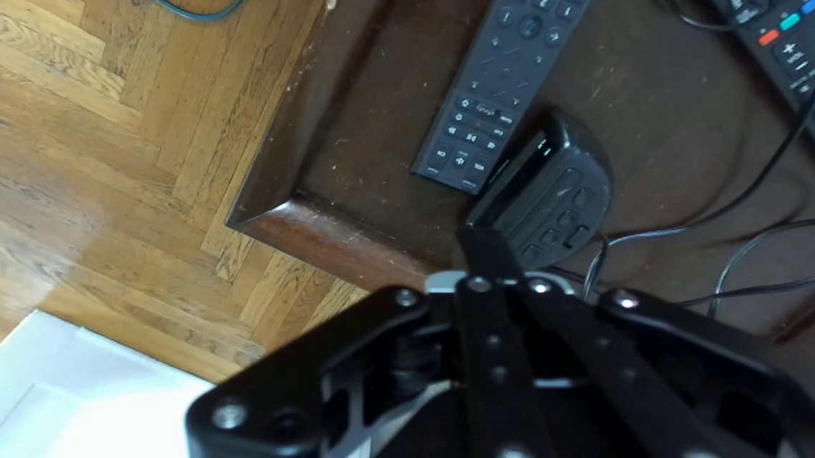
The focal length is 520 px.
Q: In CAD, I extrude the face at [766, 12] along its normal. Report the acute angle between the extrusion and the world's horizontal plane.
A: 86°
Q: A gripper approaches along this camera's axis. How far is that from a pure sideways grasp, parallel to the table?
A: 56°
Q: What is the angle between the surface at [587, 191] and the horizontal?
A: 10°
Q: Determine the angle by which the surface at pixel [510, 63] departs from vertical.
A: 87°
